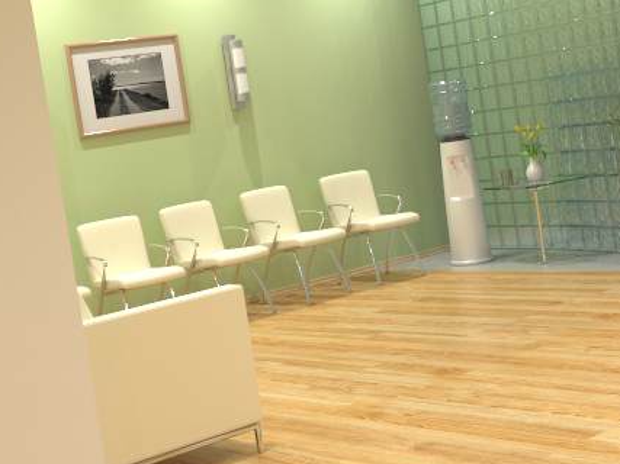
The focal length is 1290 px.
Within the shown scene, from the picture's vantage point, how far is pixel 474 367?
22.2ft

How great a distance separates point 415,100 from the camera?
11473mm

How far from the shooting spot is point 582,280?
9.01 m

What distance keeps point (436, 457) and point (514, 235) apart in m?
6.07

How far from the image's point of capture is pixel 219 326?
549 centimetres

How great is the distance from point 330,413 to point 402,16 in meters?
5.94

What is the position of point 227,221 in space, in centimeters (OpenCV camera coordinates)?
(-65, -9, 1010)

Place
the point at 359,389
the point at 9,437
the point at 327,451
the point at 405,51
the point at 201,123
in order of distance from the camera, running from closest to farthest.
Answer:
1. the point at 9,437
2. the point at 327,451
3. the point at 359,389
4. the point at 201,123
5. the point at 405,51

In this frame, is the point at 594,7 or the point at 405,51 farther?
the point at 405,51

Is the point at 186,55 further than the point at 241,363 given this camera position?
Yes

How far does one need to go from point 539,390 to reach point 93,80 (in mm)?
4587

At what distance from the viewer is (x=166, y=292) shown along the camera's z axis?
972 centimetres

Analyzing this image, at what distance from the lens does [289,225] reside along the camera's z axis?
402 inches

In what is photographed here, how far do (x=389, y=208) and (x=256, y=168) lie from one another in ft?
4.88

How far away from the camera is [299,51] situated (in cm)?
1062

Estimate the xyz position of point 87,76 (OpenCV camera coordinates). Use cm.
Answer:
(-162, -114, 931)

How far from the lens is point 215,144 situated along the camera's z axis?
10.0 metres

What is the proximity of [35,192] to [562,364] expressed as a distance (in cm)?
314

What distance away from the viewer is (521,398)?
19.6 ft

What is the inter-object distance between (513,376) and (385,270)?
4.57m

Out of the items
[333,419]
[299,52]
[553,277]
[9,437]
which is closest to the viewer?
[9,437]

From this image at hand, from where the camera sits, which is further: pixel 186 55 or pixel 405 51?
pixel 405 51

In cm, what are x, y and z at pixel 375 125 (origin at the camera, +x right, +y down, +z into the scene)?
(56, -92, 1115)
